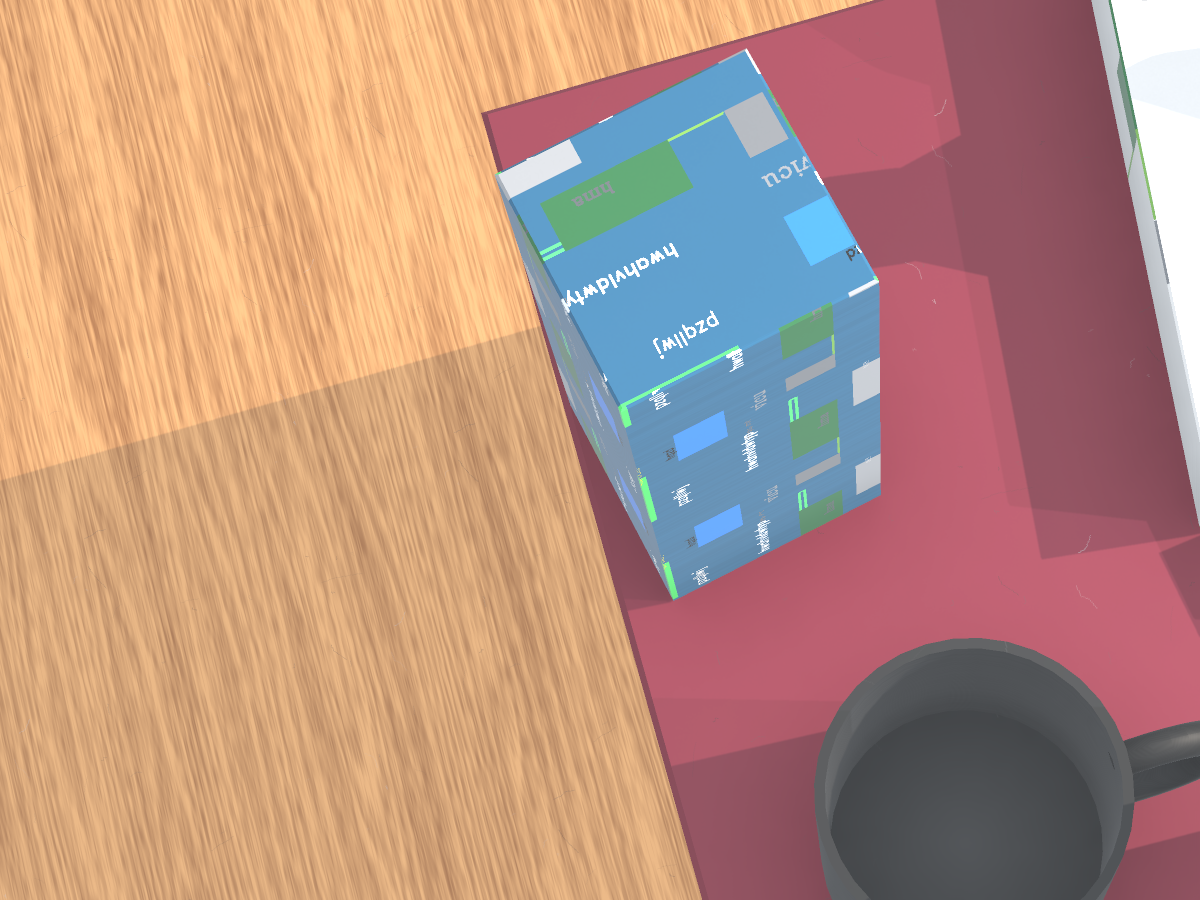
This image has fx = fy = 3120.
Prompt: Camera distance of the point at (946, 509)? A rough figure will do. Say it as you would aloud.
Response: Ninety-seven centimetres.

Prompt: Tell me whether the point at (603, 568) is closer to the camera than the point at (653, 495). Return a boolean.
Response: False

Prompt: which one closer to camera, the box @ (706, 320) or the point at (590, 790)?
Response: The box @ (706, 320).

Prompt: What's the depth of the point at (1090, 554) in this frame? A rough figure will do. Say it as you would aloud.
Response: Ninety-seven centimetres.

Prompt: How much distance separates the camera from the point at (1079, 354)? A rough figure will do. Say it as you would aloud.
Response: Ninety-eight centimetres.

